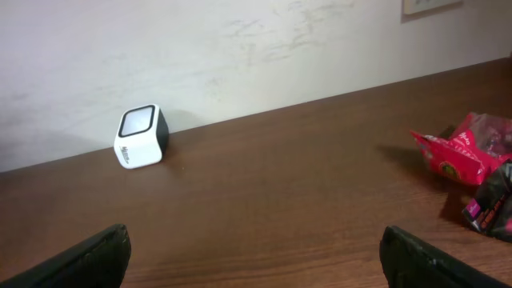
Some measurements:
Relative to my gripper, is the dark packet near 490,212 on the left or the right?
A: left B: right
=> B: right
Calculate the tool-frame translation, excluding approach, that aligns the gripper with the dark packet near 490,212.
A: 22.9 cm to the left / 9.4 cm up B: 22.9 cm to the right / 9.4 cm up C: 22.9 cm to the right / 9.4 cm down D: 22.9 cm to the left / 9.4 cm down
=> C: 22.9 cm to the right / 9.4 cm down
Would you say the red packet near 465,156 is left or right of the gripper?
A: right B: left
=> A: right
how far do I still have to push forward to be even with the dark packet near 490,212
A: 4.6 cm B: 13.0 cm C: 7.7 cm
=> B: 13.0 cm
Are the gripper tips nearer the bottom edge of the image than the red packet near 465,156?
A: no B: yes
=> B: yes
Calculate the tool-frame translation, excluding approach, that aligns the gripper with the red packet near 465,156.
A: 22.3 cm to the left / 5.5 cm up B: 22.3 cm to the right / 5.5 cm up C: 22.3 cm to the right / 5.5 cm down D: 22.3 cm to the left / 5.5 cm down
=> C: 22.3 cm to the right / 5.5 cm down
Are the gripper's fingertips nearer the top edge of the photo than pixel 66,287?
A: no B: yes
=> B: yes
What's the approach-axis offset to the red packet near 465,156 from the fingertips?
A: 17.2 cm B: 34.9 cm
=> A: 17.2 cm
